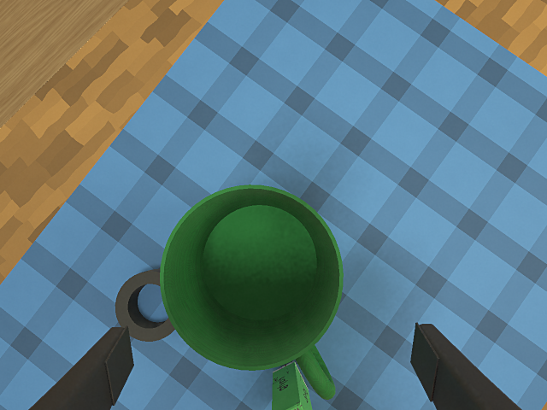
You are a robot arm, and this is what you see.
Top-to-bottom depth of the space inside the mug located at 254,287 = 95 mm
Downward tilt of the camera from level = 85°
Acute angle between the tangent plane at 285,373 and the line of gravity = 0°
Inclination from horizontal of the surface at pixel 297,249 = 0°
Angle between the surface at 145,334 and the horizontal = 0°
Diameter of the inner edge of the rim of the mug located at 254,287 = 92 mm
